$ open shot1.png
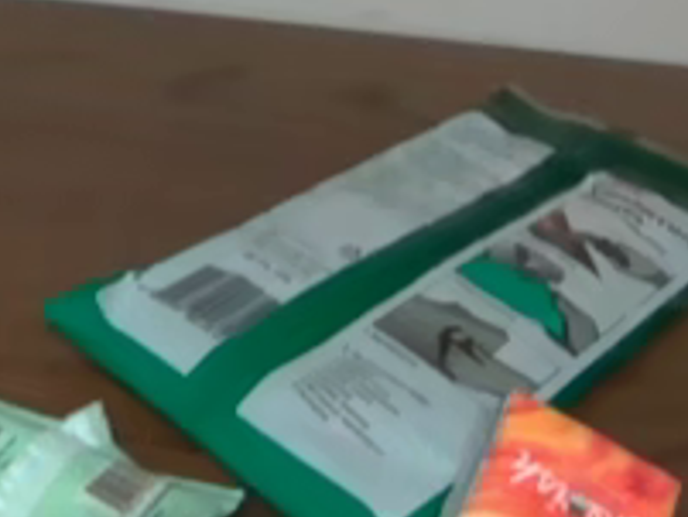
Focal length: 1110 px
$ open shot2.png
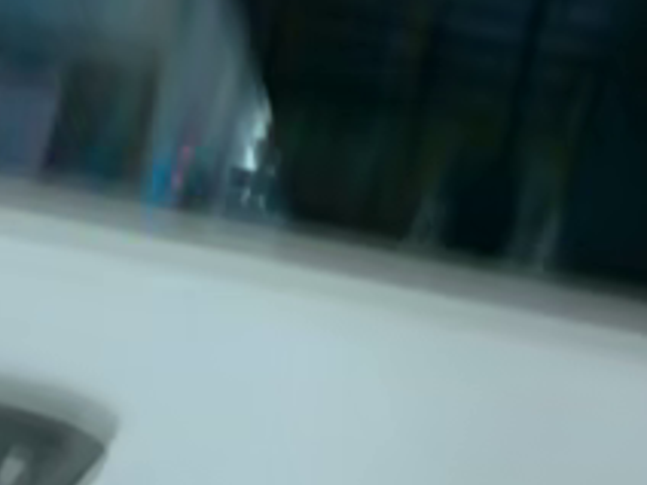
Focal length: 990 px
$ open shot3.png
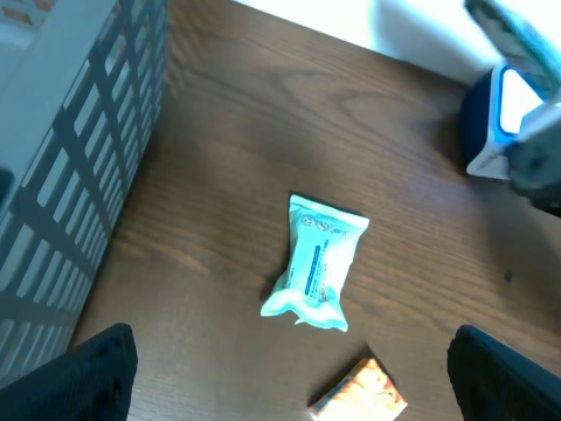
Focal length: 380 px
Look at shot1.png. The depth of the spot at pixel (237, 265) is 39.7 cm.
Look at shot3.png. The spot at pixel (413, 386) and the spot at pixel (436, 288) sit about 10.8 cm from each other.
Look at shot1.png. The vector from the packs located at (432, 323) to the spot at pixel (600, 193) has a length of 13.8 cm.
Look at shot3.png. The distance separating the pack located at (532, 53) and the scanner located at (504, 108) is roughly 17.8 cm.
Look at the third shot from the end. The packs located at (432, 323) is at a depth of 38.6 cm.
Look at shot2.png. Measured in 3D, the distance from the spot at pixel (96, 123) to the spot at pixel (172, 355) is 17.2 cm.
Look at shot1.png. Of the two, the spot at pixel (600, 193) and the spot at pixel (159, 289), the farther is the spot at pixel (600, 193).
